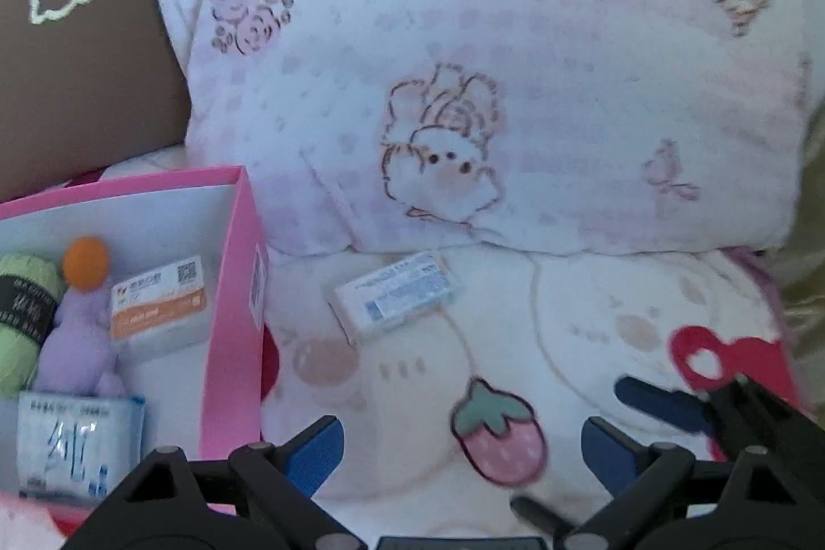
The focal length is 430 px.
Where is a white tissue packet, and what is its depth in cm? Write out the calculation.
Location: (383, 299)
Edge pixels: (381, 268), (404, 322)
Size in the image = √((404 − 381)² + (322 − 268)²) = 59 px
True size ≈ 4.4 cm
Depth = focal length × true size / size in the image = 430 × 4.4 / 59 = 32.1 cm
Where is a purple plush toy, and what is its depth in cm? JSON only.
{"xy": [92, 358], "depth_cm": 21.8}
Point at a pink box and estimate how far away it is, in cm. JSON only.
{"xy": [193, 214], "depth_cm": 23.8}
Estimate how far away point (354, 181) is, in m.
0.286
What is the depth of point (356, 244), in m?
0.326
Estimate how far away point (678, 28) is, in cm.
26.2
